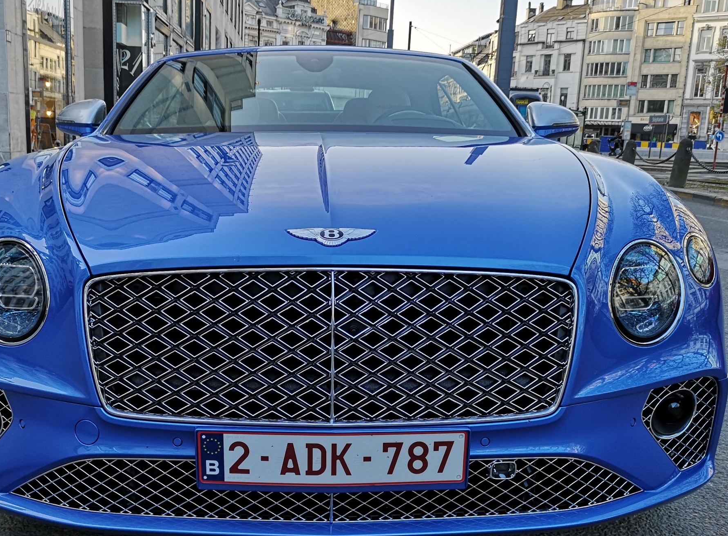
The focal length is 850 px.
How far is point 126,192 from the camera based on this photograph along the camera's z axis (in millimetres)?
2194

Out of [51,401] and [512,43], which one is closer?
[51,401]

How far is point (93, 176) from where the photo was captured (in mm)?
2336

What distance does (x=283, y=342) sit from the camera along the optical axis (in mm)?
1845

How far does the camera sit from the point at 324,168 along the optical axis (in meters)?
2.43

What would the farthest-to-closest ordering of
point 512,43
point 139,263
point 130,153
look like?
point 512,43
point 130,153
point 139,263

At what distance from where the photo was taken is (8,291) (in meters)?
1.97

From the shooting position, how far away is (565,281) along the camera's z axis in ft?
6.41

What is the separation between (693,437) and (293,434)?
40.0 inches

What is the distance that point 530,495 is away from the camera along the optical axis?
197cm

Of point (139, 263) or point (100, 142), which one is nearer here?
point (139, 263)

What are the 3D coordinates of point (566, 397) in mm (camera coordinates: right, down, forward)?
(457, 294, 1939)

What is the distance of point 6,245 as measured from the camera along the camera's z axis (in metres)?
2.03

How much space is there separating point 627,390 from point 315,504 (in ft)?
2.50

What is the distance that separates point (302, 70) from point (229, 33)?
5400 cm

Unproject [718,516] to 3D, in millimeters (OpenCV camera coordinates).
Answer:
(1033, 728, 2526)

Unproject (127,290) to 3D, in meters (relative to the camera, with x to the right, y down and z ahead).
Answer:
(-0.53, 0.05, 1.86)

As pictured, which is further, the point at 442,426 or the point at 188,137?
the point at 188,137

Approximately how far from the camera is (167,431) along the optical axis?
6.09 feet

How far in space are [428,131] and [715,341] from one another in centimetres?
144

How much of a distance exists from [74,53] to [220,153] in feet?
59.2

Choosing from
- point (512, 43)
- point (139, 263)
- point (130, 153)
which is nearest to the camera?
point (139, 263)

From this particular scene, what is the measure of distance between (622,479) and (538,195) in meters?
0.75
